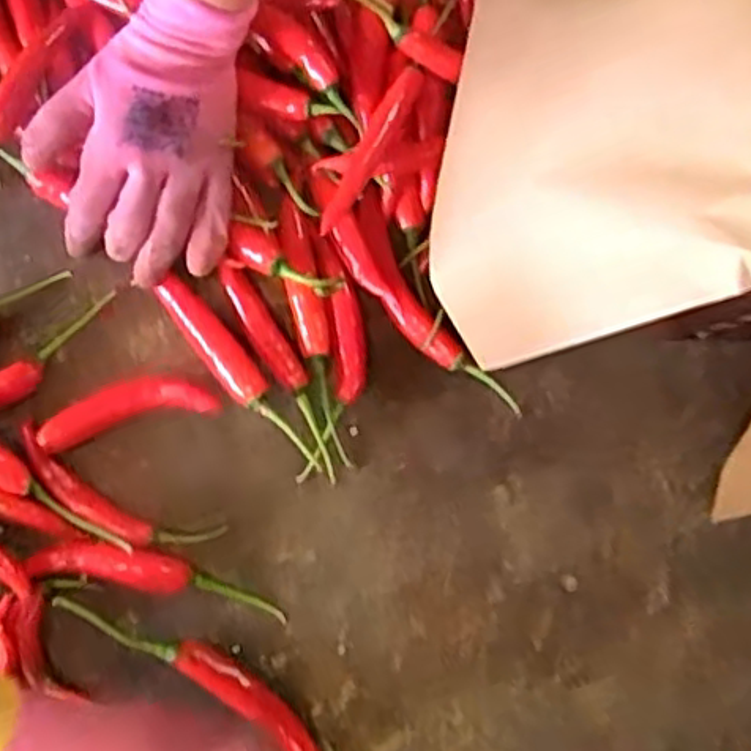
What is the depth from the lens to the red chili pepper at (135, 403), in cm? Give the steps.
Opposite edges: (35, 439), (212, 393)
Real size parallel to the image plane ≈ 10.8 cm
Apparent size = √((212 - 35)² + (439 - 393)²) = 183 px
Focal length ≈ 900 px
Depth = focal length · real size / apparent size = 900 · 10.8 / 183 = 53.1 cm
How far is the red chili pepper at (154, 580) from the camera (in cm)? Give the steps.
Opposite edges: (23, 561), (279, 608)
Real size parallel to the image plane ≈ 14.5 cm
Apparent size = √((279 - 23)² + (608 - 561)²) = 260 px
Depth = focal length · real size / apparent size = 900 · 14.5 / 260 = 50.2 cm
